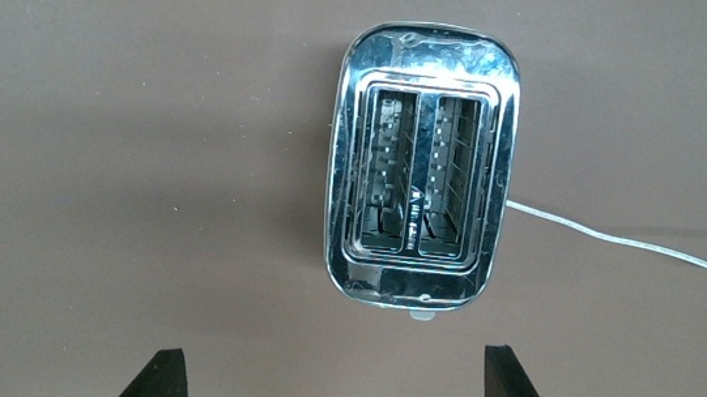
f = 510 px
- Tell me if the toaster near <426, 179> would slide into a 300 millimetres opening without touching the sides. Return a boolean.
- True
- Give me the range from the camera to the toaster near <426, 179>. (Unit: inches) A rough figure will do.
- 17 inches
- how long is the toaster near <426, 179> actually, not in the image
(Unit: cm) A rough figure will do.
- 25 centimetres
